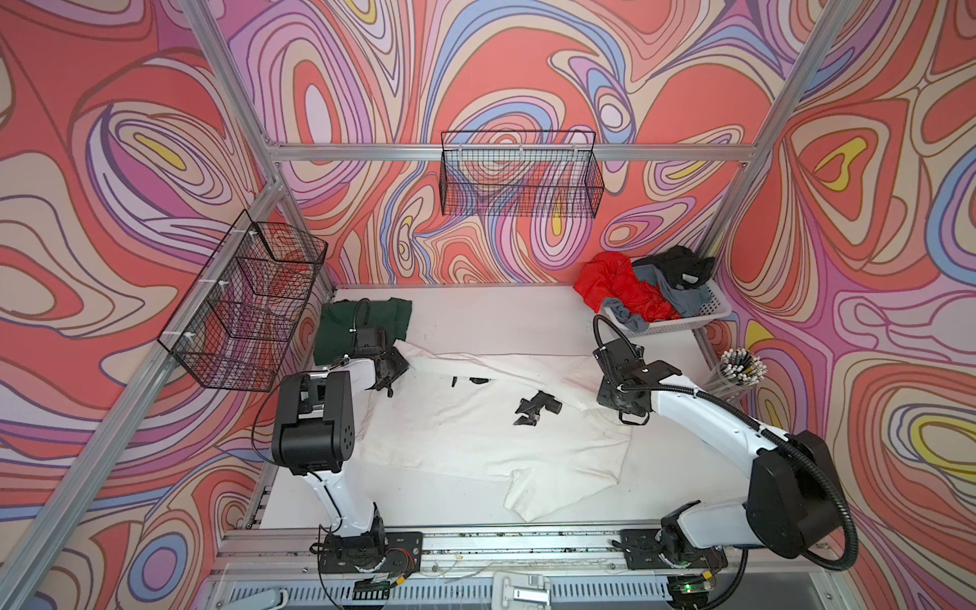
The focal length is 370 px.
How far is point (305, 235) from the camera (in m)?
1.089
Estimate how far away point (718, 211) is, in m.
1.075
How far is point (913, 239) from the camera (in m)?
0.596
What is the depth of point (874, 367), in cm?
65.8
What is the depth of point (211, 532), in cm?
73.2
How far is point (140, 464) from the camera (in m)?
0.592
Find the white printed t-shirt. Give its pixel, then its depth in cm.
(525, 423), 92.7 cm
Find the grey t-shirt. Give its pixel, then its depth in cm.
(682, 300), 108.9 cm
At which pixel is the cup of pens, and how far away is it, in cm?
(738, 370), 81.9 cm
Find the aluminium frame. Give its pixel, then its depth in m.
(93, 465), 0.494 m
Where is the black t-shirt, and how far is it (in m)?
(680, 263), 1.141 m
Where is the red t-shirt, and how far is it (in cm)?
(600, 277), 109.4 cm
